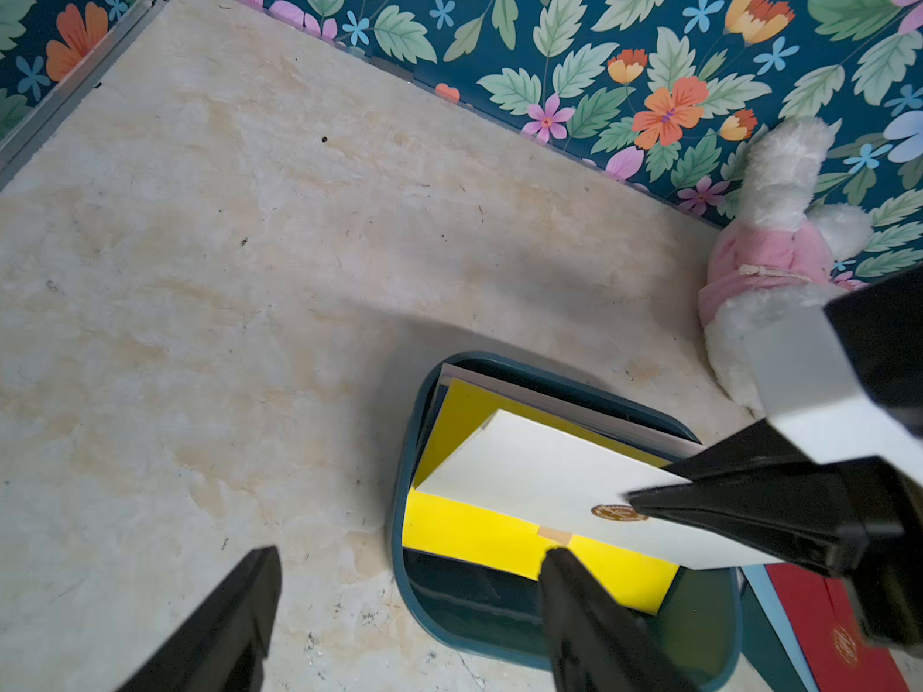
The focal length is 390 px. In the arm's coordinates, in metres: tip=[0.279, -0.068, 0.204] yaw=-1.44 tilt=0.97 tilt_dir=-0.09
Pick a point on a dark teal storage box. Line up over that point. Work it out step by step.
Dark teal storage box: at (472, 604)
Spot straight below the gripper: (329, 559)
Error right in the picture ≈ 0.097 m
Error up in the picture ≈ -0.026 m
Picture right, in the arm's axes = (cos(yaw), sin(yaw)) = (cos(-1.44), sin(-1.44)) = (0.130, -0.991)
Picture up, in the arm's axes = (-sin(yaw), cos(yaw)) = (0.991, 0.130)
Move = error right × picture right + error up × picture up = 0.097 × (0.130, -0.991) + (-0.026) × (0.991, 0.130) = (-0.013, -0.100) m
Goal = tip + move = (0.279, -0.068) + (-0.013, -0.100) = (0.266, -0.168) m
Distance to move = √((-0.013)² + (-0.100)²) = 0.101 m
Already lined up (within 0.02 m)? 0.101 ≥ 0.02, so no
